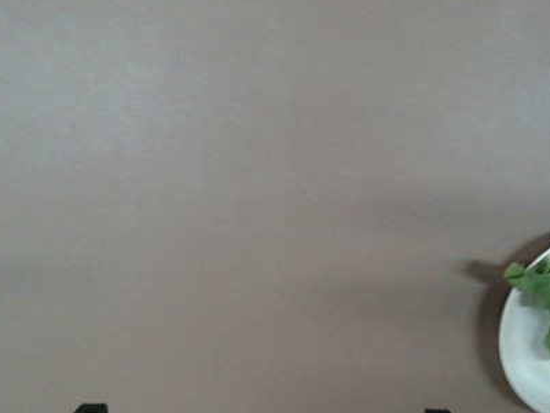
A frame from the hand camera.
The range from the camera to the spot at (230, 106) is 49.4 centimeters.
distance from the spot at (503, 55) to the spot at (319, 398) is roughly 37.6 centimeters
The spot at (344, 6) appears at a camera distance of 48.4 centimeters.
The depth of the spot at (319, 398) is 53.0 centimeters.
